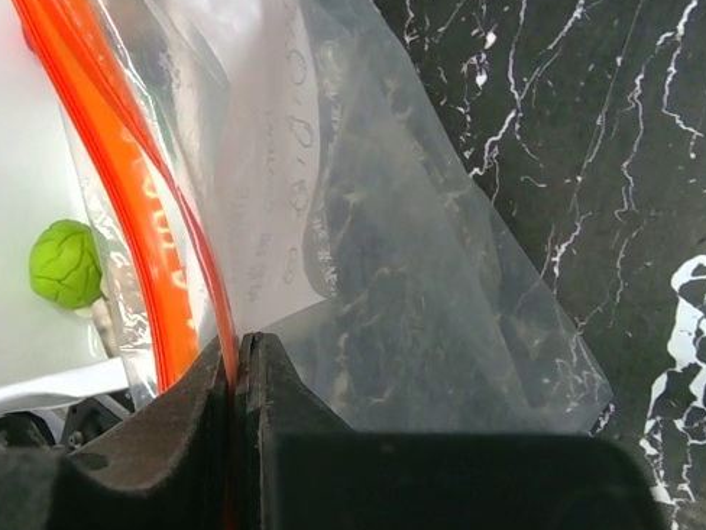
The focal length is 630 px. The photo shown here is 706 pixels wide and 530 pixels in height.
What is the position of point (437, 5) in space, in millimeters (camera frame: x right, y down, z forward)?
(48, -152, 378)

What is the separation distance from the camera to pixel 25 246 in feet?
1.598

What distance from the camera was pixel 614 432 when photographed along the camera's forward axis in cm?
30.4

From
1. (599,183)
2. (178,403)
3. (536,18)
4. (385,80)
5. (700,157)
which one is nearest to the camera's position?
(178,403)

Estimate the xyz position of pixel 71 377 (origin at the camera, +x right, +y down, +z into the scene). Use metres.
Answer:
(-0.140, 0.056, 0.297)

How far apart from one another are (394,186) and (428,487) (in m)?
0.349

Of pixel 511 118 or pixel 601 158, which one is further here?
pixel 511 118

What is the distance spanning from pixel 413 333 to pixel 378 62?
168 millimetres

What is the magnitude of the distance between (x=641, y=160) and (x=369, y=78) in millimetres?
164

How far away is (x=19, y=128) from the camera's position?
0.511 metres

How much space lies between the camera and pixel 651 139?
31.0 centimetres

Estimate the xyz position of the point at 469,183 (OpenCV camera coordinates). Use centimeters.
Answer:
(6.2, -4.5, 35.5)

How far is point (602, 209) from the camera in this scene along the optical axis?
318 mm

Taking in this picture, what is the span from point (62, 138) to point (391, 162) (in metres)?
0.339

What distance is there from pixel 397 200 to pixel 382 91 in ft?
0.230

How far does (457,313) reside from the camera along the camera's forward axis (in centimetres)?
34.8

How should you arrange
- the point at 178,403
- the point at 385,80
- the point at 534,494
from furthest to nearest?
1. the point at 385,80
2. the point at 178,403
3. the point at 534,494

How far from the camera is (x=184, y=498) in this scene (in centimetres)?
6.7

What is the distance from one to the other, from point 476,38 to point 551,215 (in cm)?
11.1

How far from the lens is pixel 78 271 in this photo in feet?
1.508

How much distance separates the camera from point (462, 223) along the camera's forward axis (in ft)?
1.165

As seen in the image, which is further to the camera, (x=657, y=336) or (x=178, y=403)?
(x=657, y=336)

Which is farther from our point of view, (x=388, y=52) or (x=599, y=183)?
(x=388, y=52)
